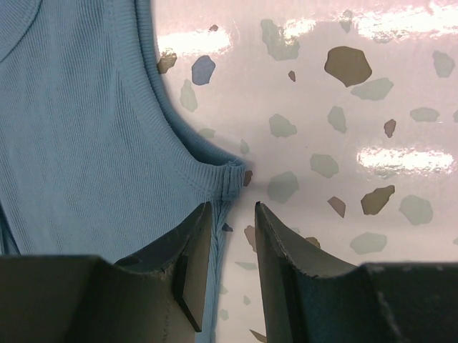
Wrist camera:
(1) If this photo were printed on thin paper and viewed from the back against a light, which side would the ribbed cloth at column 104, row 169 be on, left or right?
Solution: right
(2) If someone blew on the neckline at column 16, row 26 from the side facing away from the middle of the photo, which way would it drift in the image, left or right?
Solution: right
